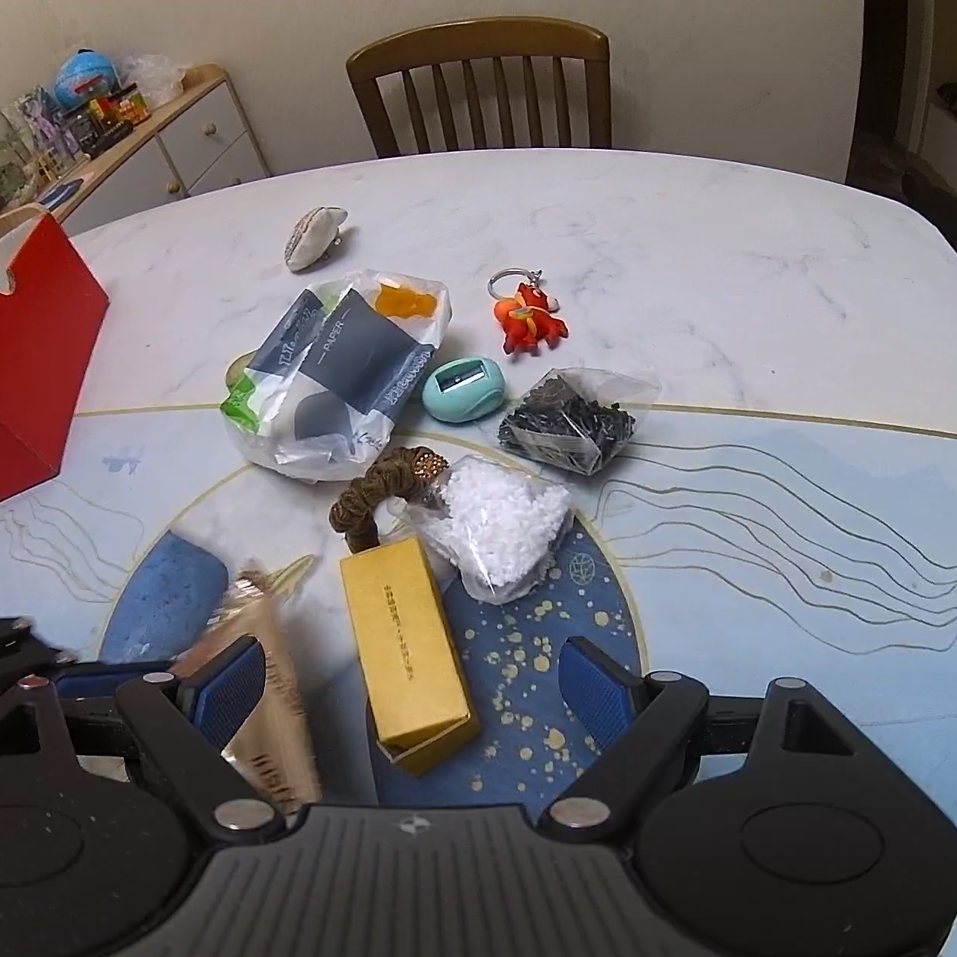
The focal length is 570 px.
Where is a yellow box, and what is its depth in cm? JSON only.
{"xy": [425, 719], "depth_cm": 17.3}
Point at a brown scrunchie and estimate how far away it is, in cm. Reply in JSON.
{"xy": [399, 473], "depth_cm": 21.8}
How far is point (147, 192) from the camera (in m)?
0.772
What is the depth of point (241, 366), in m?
0.314
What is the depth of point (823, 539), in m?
0.201
